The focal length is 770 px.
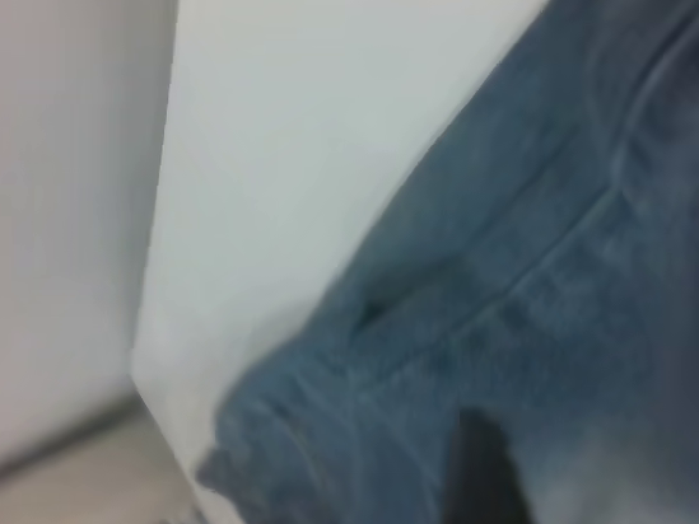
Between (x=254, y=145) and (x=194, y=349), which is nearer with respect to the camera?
(x=254, y=145)

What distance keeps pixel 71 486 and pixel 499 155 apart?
0.922 meters

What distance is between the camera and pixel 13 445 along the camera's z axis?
921 mm

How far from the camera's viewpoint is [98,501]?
0.990m

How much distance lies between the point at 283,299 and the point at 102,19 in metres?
0.163

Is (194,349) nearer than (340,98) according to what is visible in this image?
No

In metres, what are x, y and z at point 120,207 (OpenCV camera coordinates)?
(-0.164, -0.039, 0.552)

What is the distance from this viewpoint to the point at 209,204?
0.413 meters

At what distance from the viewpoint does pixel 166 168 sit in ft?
1.471

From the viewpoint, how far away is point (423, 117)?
0.741 ft

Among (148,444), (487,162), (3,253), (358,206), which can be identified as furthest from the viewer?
(148,444)

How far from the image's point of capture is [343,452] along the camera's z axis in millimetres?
364

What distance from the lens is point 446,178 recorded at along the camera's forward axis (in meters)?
0.230

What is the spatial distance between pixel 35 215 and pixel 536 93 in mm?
396

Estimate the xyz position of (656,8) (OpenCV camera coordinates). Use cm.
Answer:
(5.9, -4.9, 15.1)

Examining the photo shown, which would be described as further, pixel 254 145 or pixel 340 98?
pixel 254 145

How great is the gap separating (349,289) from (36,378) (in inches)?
22.02

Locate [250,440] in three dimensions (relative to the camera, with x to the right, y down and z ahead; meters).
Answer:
(-0.057, 0.103, 0.447)

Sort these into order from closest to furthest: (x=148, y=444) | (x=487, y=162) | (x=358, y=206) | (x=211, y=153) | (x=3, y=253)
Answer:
(x=487, y=162)
(x=358, y=206)
(x=211, y=153)
(x=3, y=253)
(x=148, y=444)

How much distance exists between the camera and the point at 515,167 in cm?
20.5

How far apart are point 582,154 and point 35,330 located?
57.9 centimetres

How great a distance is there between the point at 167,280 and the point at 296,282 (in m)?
0.245

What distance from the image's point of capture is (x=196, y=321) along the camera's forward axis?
0.560 metres
